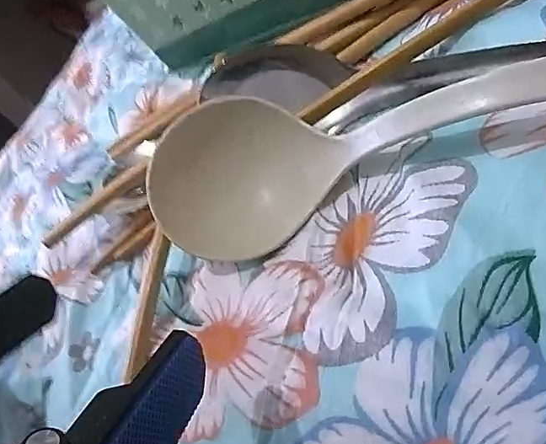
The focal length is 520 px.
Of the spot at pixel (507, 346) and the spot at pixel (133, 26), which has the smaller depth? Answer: spot at pixel (507, 346)
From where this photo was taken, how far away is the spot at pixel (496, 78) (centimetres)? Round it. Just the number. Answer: 12
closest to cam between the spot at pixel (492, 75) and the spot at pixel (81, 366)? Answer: spot at pixel (492, 75)
